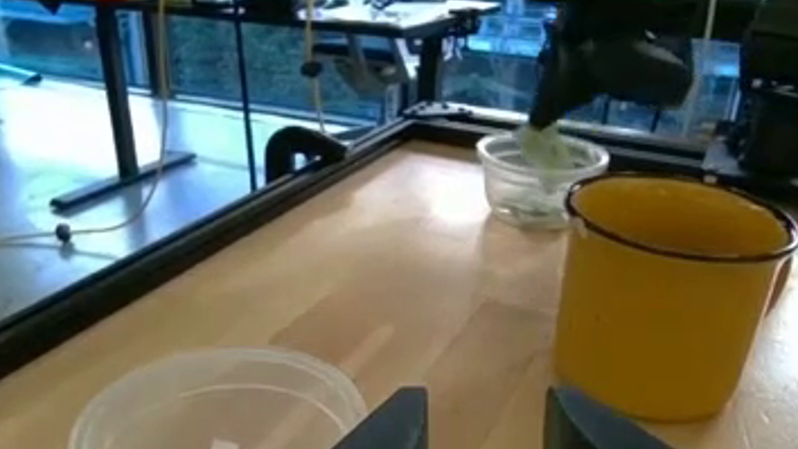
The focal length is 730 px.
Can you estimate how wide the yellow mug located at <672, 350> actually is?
About 3.7 inches.
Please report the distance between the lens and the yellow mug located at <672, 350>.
About 13.5 inches.
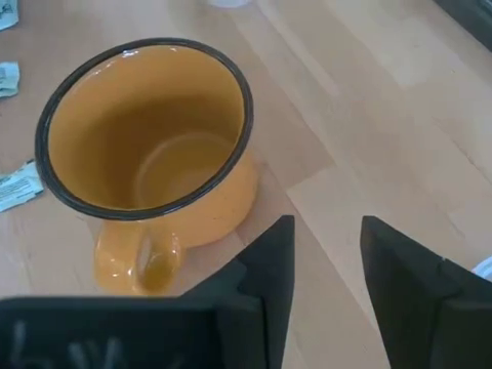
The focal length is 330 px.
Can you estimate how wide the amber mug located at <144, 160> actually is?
About 3.8 inches.
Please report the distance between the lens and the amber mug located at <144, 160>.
About 10.0 inches.
